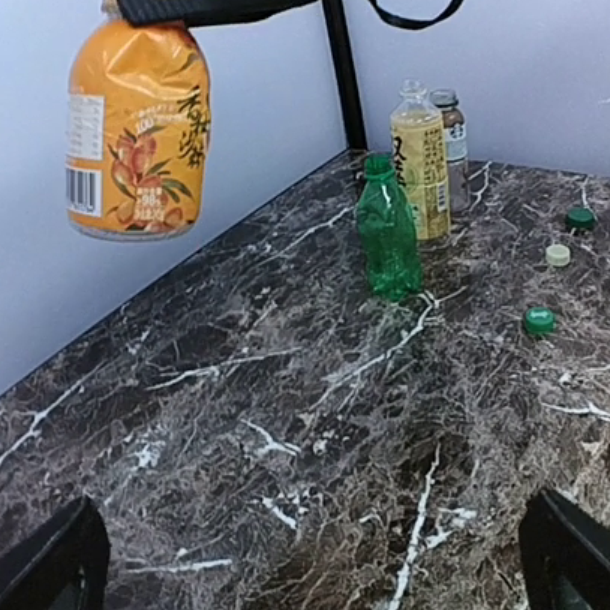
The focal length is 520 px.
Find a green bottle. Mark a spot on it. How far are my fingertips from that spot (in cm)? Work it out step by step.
Where the fingertips would meet: at (316, 527), depth ≈ 9.2 cm
Green bottle: at (384, 216), depth ≈ 51.2 cm
Forward = object depth - fingertip depth = 51.2 - 9.2 = 42.0 cm
Right of the fingertips ≈ 7.8 cm
Down from the fingertips ≈ -9.3 cm
Total distance = sqrt(forward^2 + right^2 + down^2) = sqrt(42.0^2 + 7.8^2 + (-9.3)^2) = 43.7 cm
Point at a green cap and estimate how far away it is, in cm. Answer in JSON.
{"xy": [541, 321], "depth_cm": 46.4}
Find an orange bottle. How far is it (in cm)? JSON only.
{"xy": [138, 80], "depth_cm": 18.9}
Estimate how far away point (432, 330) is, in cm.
50.6
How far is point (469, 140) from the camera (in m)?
0.930
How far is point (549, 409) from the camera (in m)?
0.384
